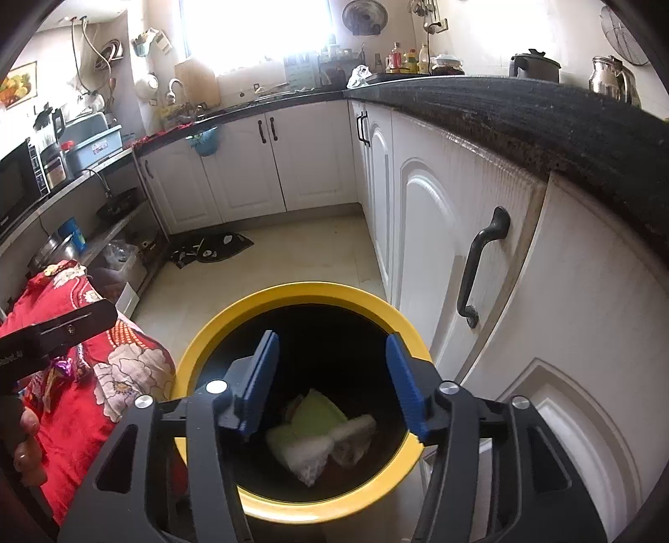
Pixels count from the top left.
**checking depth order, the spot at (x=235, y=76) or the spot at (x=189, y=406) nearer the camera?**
the spot at (x=189, y=406)

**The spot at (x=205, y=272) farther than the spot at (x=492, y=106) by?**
116cm

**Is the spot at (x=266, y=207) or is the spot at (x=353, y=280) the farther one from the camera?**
the spot at (x=266, y=207)

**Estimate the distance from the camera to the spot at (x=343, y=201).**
141cm

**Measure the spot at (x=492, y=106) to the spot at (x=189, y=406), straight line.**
19cm

